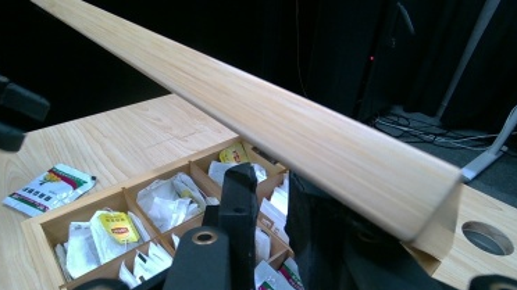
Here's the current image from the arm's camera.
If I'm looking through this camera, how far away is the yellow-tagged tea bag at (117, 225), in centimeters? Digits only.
24.8
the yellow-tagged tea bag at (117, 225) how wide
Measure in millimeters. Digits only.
21
